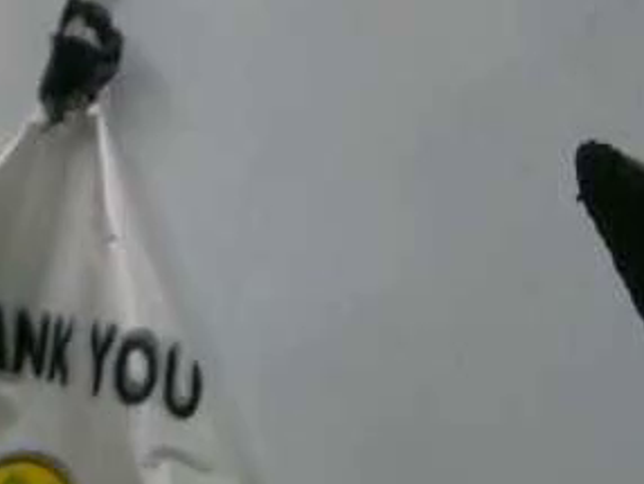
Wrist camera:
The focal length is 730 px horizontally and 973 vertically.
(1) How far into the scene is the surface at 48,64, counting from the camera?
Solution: approximately 18.0 inches
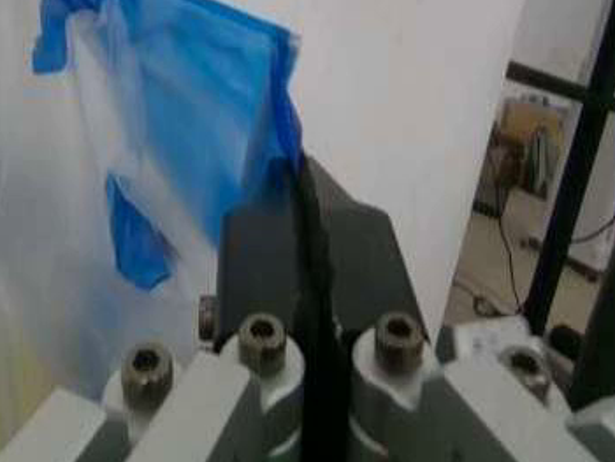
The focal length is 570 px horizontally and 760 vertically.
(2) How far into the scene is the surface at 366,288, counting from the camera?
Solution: approximately 3.9 inches
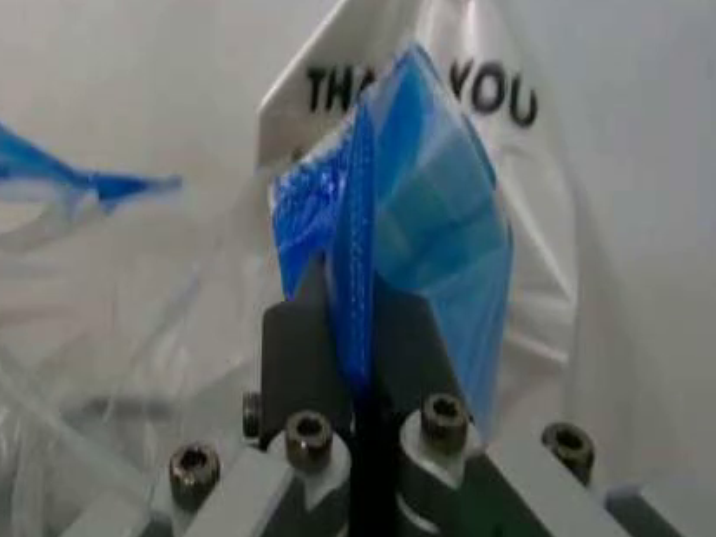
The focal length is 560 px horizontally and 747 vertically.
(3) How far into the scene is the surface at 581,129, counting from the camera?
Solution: approximately 19.0 inches
